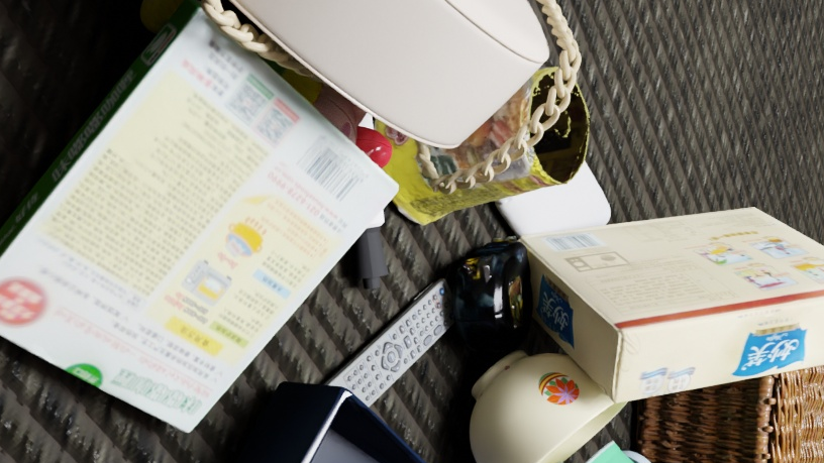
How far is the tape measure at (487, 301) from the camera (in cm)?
63.6
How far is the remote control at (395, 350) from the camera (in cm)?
59.5
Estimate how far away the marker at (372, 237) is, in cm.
56.0
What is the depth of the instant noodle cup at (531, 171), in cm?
57.7
